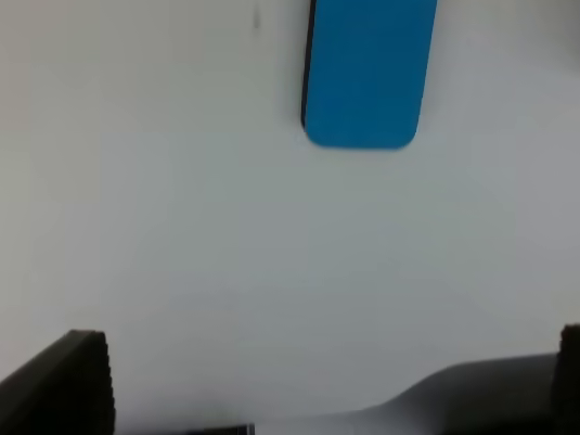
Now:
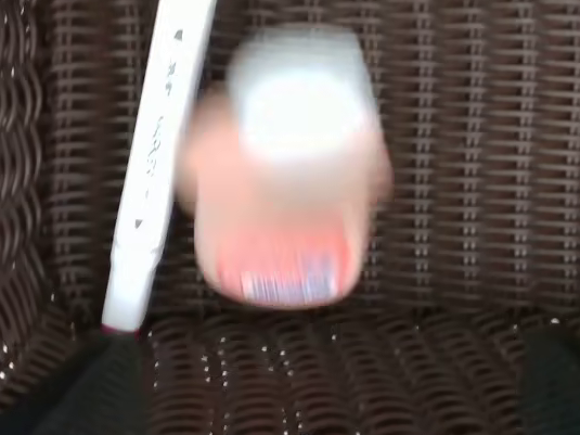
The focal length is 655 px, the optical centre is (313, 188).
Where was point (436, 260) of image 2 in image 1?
out of view
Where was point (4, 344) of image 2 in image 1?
out of view
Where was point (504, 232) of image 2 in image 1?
out of view
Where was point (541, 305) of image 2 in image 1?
out of view
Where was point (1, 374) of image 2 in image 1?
out of view
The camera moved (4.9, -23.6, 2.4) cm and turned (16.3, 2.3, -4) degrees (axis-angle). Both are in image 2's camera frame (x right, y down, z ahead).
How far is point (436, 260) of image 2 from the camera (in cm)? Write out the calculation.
In image 1: out of view, so can't triangulate
Depth ≈ 28.7 cm
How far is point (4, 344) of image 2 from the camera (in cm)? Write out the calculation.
In image 1: out of view, so can't triangulate
Depth ≈ 22.5 cm
